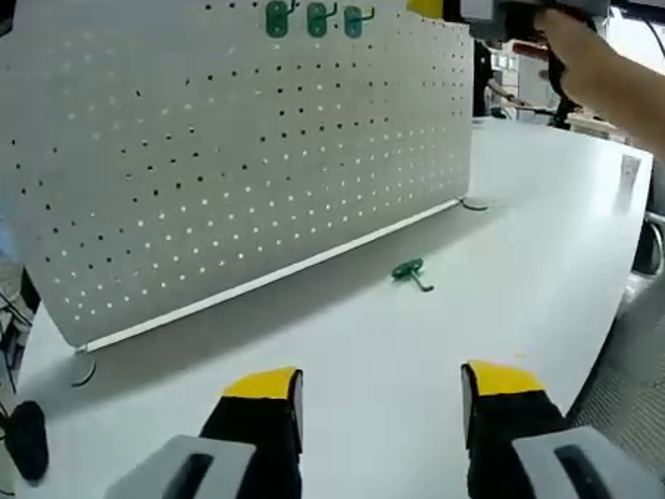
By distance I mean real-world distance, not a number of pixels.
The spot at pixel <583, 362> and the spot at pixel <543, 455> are 27 cm apart.
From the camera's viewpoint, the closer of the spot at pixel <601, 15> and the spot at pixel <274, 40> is the spot at pixel <601, 15>.
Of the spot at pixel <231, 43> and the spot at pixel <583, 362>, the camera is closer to the spot at pixel <583, 362>.
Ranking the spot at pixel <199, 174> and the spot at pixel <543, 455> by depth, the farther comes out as the spot at pixel <199, 174>.
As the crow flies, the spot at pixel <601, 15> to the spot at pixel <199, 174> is 40 cm.
